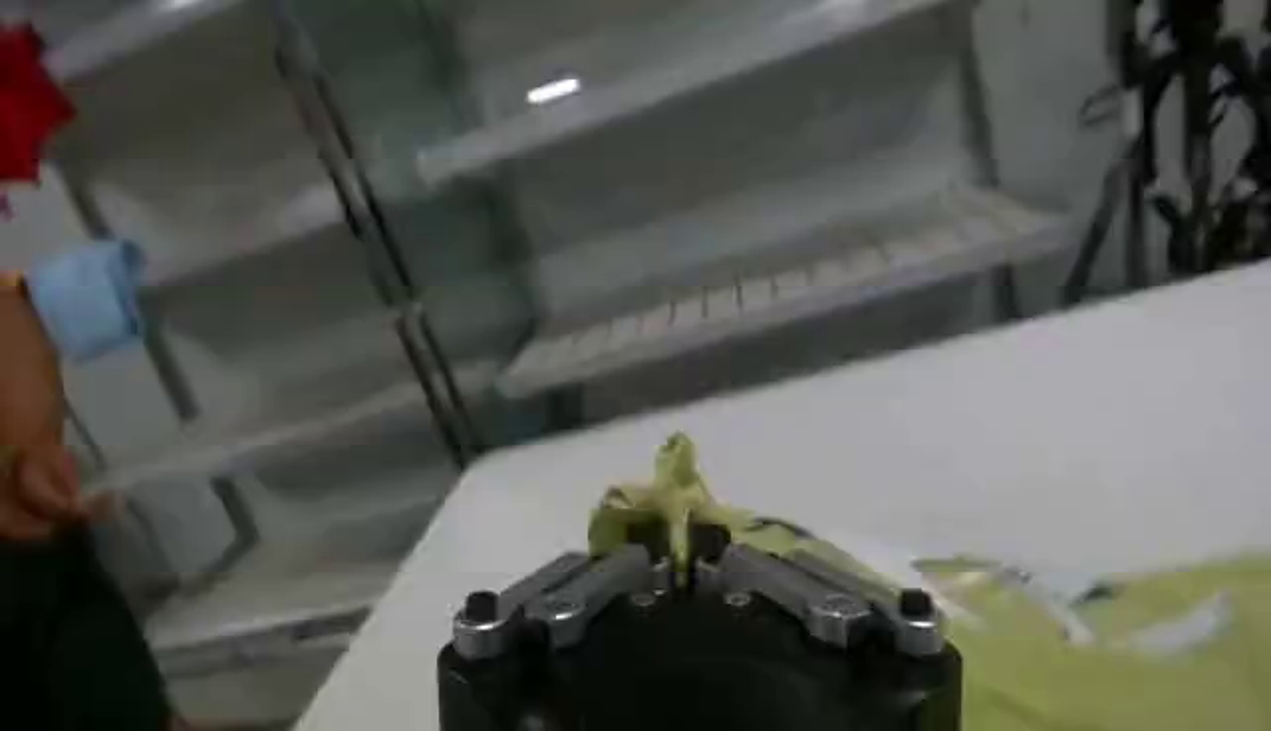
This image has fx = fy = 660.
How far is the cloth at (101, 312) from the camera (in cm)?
112.3
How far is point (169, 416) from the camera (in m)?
1.626
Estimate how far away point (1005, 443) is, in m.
0.401
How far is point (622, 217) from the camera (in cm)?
133.6
